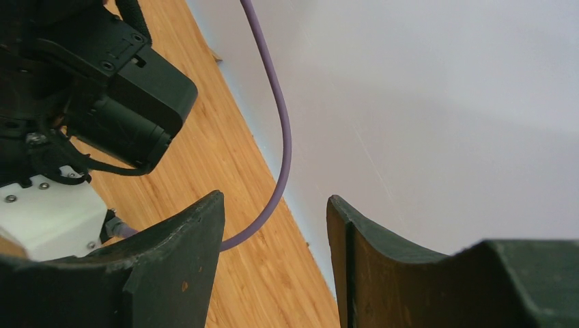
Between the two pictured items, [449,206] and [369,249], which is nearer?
[369,249]

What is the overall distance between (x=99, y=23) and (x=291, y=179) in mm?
619

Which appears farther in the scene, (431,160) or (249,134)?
(249,134)

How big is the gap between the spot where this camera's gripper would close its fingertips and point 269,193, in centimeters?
56.0

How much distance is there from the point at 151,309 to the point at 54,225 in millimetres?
174

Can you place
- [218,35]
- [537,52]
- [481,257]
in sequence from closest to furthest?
[481,257] < [537,52] < [218,35]

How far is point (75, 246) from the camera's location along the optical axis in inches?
8.06

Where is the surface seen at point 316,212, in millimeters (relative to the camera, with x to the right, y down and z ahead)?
(76, 126, 742)

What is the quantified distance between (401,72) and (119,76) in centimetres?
57.7

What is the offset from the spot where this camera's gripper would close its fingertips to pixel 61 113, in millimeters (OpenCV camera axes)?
(-136, -49, 33)

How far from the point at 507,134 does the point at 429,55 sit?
21.0cm

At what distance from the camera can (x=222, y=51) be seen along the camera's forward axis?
0.772 meters

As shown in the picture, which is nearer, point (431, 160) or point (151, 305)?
point (151, 305)

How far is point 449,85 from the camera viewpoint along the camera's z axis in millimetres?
575

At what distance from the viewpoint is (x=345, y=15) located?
2.074ft

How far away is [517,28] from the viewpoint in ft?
1.697

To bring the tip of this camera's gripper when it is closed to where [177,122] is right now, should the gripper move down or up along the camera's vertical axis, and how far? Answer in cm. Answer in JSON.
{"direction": "up", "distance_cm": 4.1}

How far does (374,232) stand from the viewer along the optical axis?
9.2 centimetres

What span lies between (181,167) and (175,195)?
0.059 m

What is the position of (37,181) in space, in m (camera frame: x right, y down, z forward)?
(-0.179, 0.014, 0.208)

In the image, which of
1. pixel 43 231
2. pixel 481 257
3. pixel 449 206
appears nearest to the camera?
pixel 481 257

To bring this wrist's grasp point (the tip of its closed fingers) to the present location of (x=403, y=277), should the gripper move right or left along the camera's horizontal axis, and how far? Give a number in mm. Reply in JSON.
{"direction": "right", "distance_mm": 26}

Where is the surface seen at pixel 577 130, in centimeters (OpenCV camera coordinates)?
(50.7, -5.6, 50.6)

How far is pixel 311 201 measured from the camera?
2.434ft

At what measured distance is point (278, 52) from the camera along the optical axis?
2.326 ft

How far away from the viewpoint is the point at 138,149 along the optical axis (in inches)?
6.94

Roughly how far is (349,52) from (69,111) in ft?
1.923
